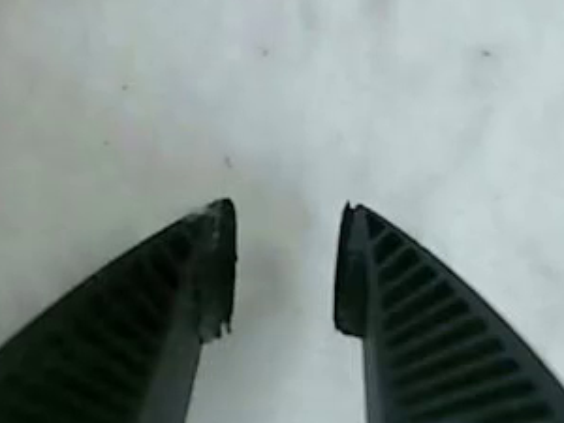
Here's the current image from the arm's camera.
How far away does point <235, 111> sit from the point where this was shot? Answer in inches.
Close to 7.0 in.
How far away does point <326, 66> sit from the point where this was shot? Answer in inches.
Close to 7.1 in.
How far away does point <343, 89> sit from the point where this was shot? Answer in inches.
Close to 7.1 in.
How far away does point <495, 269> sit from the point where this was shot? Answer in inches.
Close to 7.3 in.
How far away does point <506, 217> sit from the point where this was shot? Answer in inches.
Close to 7.4 in.
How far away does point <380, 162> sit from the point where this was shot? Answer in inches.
Close to 7.2 in.
